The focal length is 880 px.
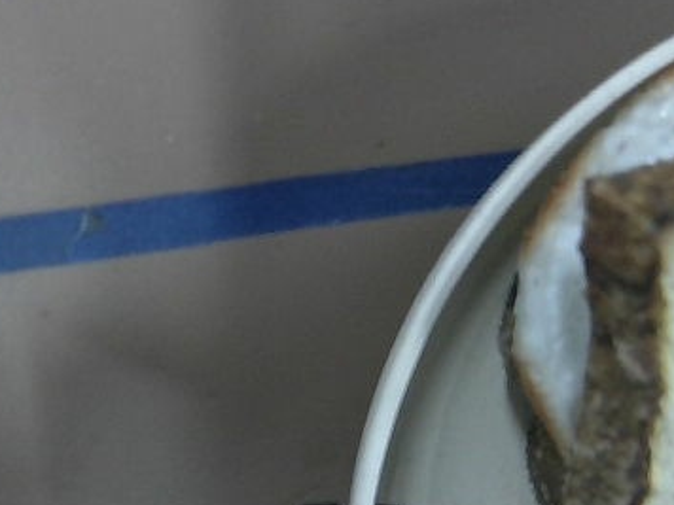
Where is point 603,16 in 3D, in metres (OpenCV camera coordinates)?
(0.052, -0.046, 0.175)

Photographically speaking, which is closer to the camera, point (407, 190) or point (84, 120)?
point (84, 120)

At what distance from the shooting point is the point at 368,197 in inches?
6.64

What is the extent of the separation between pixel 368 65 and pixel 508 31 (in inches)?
1.13

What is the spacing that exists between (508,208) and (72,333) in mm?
87

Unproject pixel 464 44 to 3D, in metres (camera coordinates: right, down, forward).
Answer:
(0.024, -0.039, 0.167)

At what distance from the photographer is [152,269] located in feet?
0.522

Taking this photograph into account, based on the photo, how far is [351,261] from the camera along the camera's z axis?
17.1 cm

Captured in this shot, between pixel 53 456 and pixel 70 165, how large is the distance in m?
0.055

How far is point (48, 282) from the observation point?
0.154 m

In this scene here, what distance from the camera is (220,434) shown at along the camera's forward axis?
0.560ft

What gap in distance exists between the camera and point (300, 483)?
178 mm

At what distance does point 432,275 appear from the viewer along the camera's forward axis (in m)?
0.174

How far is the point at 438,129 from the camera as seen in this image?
0.170m

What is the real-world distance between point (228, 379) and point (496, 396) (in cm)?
5.2

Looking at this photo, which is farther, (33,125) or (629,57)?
(629,57)

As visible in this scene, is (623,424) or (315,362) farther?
(315,362)

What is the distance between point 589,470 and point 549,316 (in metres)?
0.027

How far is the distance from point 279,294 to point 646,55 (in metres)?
0.085

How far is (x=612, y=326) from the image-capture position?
0.148 m

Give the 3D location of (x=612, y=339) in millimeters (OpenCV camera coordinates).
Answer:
(45, 14, 148)
